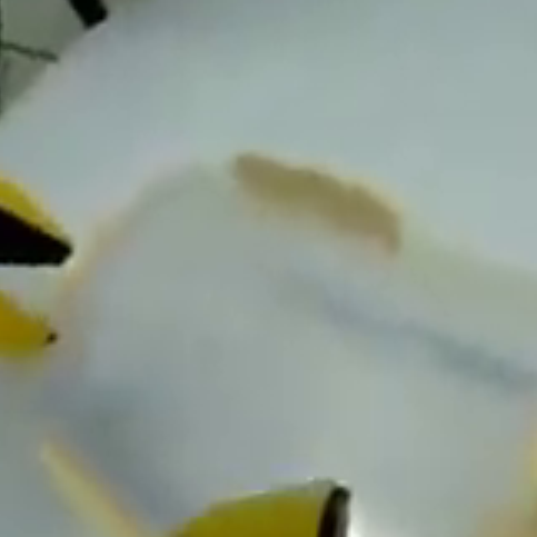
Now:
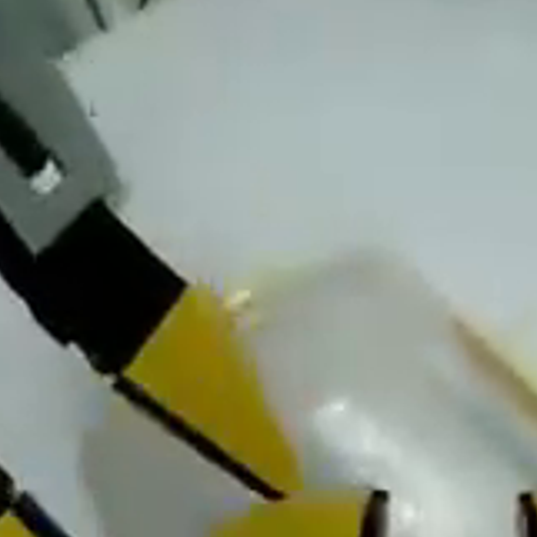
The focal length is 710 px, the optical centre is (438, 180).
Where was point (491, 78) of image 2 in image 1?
[279, 73]
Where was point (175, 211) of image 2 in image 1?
hidden
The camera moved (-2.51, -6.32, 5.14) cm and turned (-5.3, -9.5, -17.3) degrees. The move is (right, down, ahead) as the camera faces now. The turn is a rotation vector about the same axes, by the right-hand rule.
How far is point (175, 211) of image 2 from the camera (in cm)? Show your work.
Match in image 1: hidden, so can't triangulate
Depth: about 33.1 cm
